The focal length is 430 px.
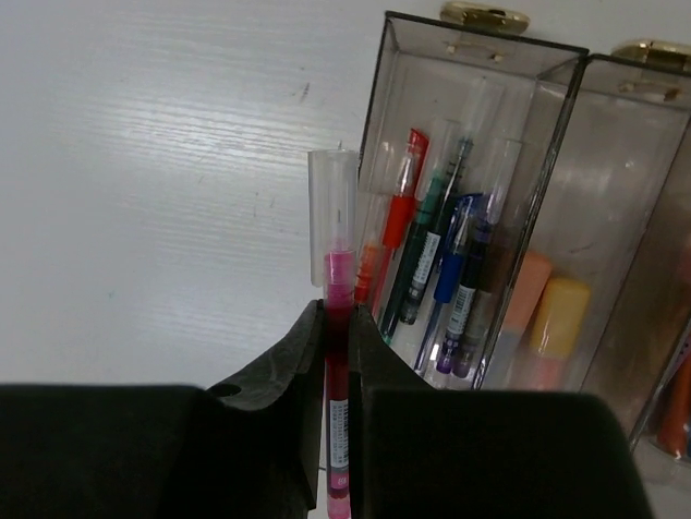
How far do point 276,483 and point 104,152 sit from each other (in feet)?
0.872

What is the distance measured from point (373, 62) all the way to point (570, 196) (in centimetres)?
13.0

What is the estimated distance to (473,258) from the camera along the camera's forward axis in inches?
9.44

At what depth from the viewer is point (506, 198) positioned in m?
0.231

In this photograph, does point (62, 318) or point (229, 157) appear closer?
point (229, 157)

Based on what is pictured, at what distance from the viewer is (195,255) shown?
10.85 inches

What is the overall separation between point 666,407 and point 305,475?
0.231 m

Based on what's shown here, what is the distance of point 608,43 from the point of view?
209 millimetres

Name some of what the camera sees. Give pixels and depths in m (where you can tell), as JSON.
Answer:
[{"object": "clear bins", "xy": [477, 119]}, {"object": "pink pen", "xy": [338, 284], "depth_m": 0.132}]

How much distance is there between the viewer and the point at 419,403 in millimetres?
33

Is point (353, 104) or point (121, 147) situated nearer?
point (353, 104)

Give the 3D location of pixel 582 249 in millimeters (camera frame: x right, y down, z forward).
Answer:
(135, -6, 238)

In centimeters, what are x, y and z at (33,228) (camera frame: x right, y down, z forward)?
(-20.8, -2.1, 28.8)

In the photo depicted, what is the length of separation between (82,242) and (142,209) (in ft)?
0.170

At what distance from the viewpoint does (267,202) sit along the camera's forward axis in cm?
25.9

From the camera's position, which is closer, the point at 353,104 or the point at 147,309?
the point at 353,104

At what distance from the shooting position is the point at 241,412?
0.043 metres

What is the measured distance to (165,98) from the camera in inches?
9.86
